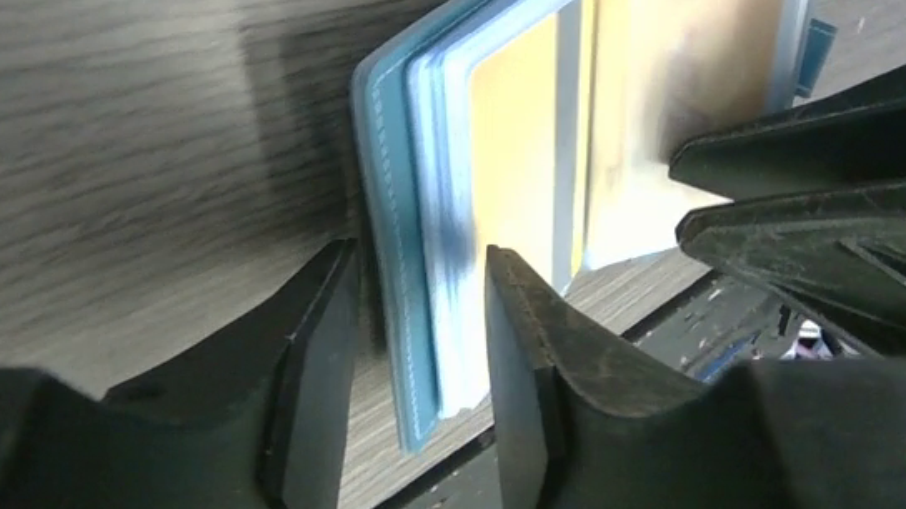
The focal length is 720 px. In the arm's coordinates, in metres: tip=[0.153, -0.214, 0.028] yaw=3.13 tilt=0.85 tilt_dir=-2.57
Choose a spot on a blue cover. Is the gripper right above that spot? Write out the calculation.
Blue cover: pixel (383, 183)
Where the gripper would land: (415, 257)
Error right in the picture ≈ -0.010 m
Error up in the picture ≈ 0.021 m
Picture right, in the arm's axes = (cos(yaw), sin(yaw)) = (cos(3.13), sin(3.13)) = (-1.000, 0.012)
Picture up, in the arm's axes = (-sin(yaw), cos(yaw)) = (-0.012, -1.000)
Move = error right · picture right + error up · picture up = -0.010 · (-1.000, 0.012) + 0.021 · (-0.012, -1.000) = (0.010, -0.021) m
Target = tip + move = (0.153, -0.214) + (0.010, -0.021) = (0.163, -0.235) m
Distance to move = √(0.010² + (-0.021)²) = 0.023 m
Lined up (within 0.02 m)? 0.023 ≥ 0.02, so no
